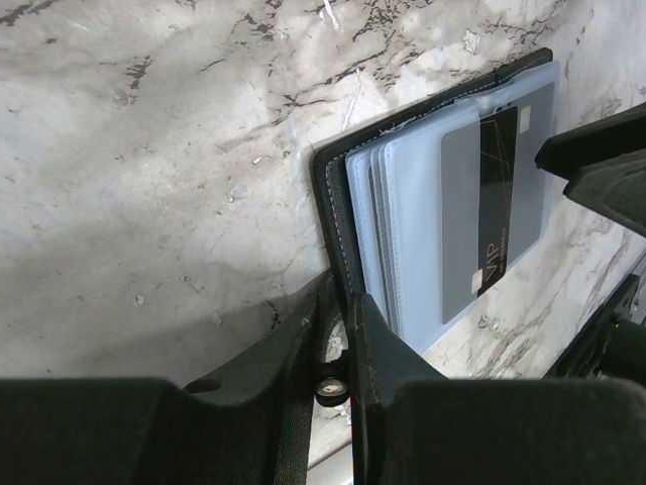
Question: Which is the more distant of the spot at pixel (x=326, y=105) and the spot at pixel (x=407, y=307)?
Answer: the spot at pixel (x=407, y=307)

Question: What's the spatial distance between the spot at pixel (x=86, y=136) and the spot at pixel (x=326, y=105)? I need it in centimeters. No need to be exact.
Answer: 7 centimetres

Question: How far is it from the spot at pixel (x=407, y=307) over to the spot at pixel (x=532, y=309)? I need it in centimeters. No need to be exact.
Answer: 17 centimetres

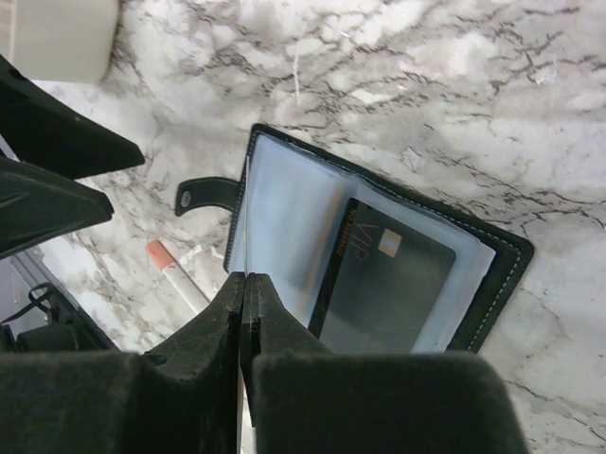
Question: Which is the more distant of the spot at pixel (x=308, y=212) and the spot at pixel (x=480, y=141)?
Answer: the spot at pixel (x=308, y=212)

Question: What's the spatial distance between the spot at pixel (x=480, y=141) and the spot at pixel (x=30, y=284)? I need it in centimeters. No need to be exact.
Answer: 68 centimetres

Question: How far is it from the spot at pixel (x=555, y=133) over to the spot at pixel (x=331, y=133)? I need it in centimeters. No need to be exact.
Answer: 10 centimetres

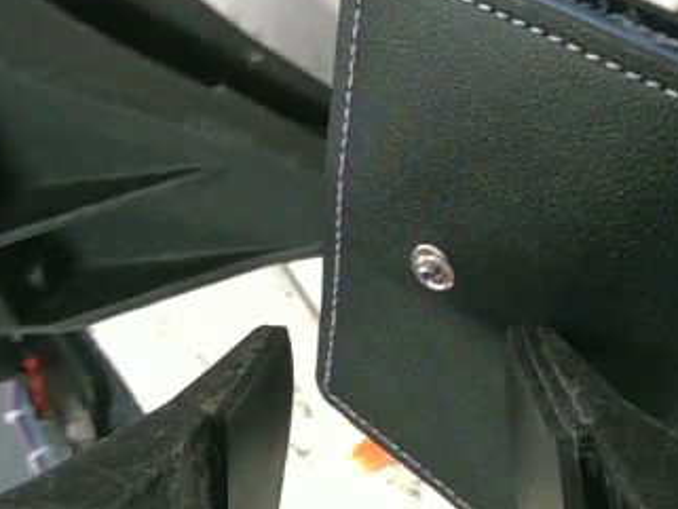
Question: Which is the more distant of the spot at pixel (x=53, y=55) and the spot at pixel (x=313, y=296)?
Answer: the spot at pixel (x=313, y=296)

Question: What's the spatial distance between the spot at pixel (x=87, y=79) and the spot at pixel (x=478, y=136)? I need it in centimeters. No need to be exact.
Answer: 7 centimetres

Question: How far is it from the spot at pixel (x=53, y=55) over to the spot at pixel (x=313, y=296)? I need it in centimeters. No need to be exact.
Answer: 11 centimetres

